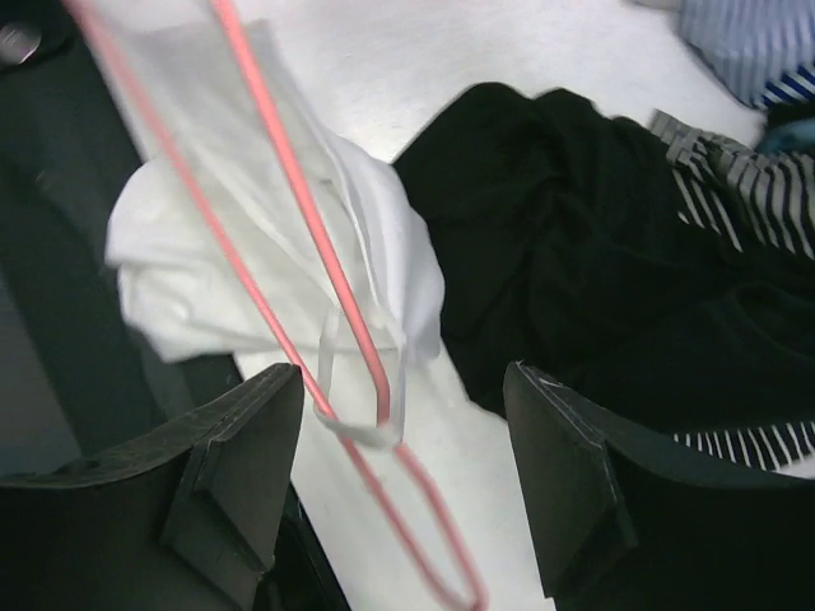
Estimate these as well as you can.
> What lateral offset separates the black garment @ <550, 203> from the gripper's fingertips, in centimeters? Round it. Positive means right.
11
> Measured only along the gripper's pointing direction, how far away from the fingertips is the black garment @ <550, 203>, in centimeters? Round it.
22
